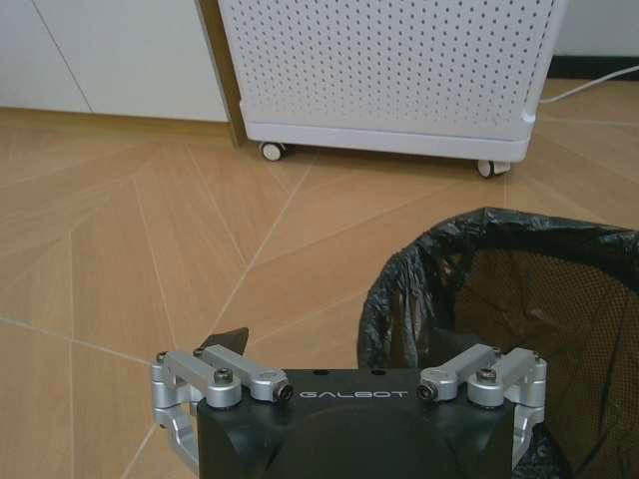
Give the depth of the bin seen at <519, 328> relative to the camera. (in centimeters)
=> Estimated at 35.2 cm.
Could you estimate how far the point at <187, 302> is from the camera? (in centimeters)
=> 62.4 cm.
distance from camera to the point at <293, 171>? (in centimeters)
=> Roughly 85.8 cm from the viewpoint.
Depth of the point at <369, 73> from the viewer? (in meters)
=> Close to 0.678 m.
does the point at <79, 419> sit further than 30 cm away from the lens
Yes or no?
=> yes
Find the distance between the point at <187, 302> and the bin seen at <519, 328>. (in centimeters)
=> Around 47.8 cm, point to point.
